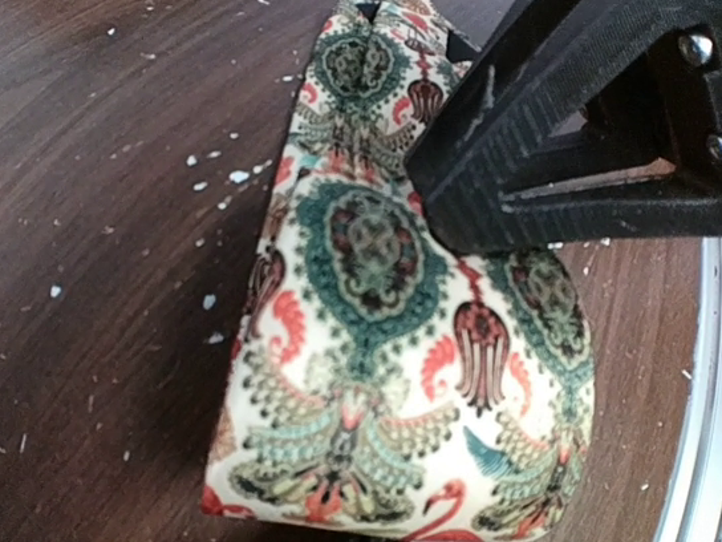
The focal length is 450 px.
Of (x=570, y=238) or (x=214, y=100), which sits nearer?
(x=570, y=238)

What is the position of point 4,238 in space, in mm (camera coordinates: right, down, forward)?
(-99, -11, 97)

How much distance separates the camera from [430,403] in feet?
0.203

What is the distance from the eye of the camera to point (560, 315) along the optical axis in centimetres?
7.8

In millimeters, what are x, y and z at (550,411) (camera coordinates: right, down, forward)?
(32, 23, 68)

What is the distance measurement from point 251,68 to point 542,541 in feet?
0.597

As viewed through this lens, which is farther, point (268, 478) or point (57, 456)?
point (57, 456)

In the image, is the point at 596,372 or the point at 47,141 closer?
the point at 47,141

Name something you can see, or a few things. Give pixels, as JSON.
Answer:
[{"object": "tie", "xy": [366, 389]}]

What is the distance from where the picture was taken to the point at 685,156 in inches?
3.03

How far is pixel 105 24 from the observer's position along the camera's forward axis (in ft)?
0.461

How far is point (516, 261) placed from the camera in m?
0.085

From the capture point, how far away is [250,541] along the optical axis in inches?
3.38

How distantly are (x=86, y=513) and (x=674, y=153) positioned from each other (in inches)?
6.13

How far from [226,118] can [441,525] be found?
0.422 ft

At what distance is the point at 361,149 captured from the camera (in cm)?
13.5

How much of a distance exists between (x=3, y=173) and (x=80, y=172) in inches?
1.06

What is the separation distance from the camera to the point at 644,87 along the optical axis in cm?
9.1
